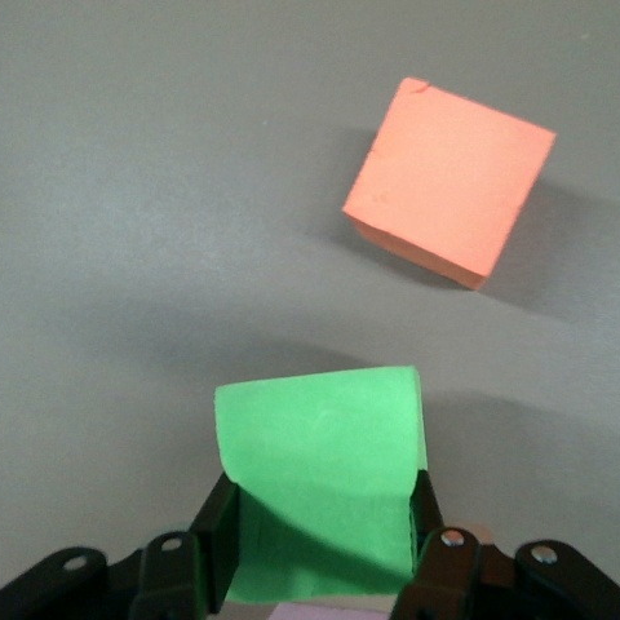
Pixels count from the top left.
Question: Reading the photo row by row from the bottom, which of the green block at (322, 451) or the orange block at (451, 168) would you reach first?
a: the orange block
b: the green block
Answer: b

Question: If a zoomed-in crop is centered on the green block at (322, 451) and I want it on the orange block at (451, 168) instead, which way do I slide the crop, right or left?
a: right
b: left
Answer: a

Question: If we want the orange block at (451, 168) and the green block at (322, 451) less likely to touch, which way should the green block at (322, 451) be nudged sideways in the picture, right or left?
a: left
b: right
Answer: a

